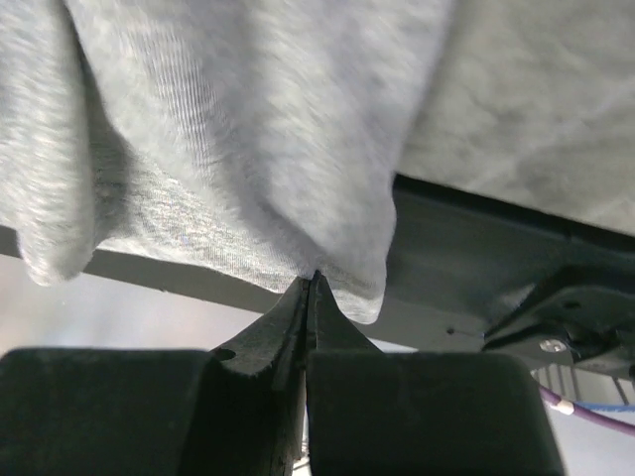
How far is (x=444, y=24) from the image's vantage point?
86 mm

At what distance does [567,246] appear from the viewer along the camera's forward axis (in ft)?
0.459

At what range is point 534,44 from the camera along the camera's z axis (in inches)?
3.47

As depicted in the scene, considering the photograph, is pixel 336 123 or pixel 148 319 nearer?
pixel 336 123

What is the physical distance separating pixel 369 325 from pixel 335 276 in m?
0.074

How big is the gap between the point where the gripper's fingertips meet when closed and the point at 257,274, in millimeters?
24

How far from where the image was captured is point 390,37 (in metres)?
0.089

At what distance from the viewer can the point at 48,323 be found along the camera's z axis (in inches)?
12.03

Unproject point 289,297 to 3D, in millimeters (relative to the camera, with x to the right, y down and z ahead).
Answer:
(-11, 19, 120)

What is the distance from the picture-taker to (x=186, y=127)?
10.3 centimetres

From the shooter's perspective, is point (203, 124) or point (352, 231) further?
point (352, 231)

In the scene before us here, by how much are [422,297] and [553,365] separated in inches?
3.90

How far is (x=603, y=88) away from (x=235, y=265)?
12.9 cm

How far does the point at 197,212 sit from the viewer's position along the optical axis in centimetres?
14.0

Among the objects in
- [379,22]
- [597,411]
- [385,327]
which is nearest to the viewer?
[379,22]

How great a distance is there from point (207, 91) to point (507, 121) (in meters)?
0.080

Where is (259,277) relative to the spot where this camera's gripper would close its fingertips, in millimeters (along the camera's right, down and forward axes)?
(-22, -2, 9)

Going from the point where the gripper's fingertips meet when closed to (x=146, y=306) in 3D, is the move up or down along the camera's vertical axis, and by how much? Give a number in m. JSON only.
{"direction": "down", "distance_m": 0.026}

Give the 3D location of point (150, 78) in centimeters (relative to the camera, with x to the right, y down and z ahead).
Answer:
(-4.3, -3.8, 9.4)

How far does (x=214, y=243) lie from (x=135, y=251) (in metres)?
0.037

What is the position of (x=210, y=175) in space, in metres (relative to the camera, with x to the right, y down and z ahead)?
(-0.034, -0.018, 0.114)

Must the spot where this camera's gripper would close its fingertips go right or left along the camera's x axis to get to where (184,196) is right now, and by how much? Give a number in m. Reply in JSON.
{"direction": "left", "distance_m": 0.044}

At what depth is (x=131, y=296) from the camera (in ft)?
0.768

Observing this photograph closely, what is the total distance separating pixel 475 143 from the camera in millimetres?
112

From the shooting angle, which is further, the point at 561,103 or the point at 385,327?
the point at 385,327

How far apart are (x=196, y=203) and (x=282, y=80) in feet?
0.186

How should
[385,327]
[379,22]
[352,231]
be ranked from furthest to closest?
1. [385,327]
2. [352,231]
3. [379,22]
